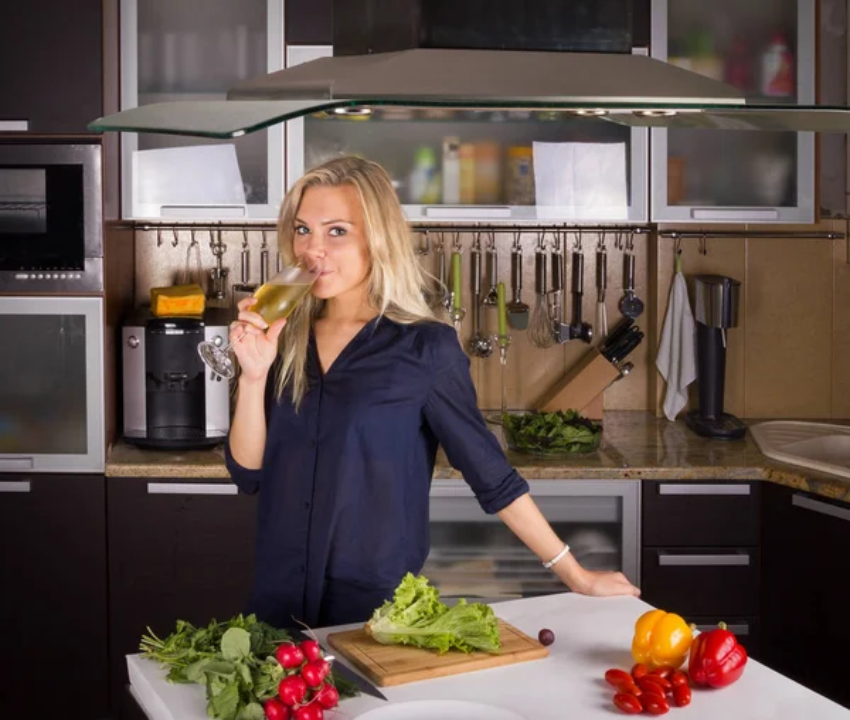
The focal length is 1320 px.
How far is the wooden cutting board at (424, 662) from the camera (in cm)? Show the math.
Edges: (344, 658), (546, 647)
True size ~ 30.8 cm
Apparent size = sqrt((546 - 344)**2 + (658 - 647)**2) = 202 px
Distance = focal length * true size / apparent size = 1320 * 30.8 / 202 = 201.3 cm
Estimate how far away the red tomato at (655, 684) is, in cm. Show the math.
Edges: (637, 683), (670, 687)
True size ~ 4.7 cm
Apparent size = sqrt((670 - 637)**2 + (687 - 683)**2) = 33 px
Distance = focal length * true size / apparent size = 1320 * 4.7 / 33 = 188.0 cm
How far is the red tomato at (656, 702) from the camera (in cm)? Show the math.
Edges: (641, 703), (669, 703)
True size ~ 3.9 cm
Apparent size = 669 - 641 = 28 px
Distance = focal length * true size / apparent size = 1320 * 3.9 / 28 = 183.9 cm
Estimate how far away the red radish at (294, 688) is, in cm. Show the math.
Edges: (292, 674), (292, 706)
True size ~ 4.3 cm
Apparent size = 706 - 674 = 32 px
Distance = focal length * true size / apparent size = 1320 * 4.3 / 32 = 177.4 cm
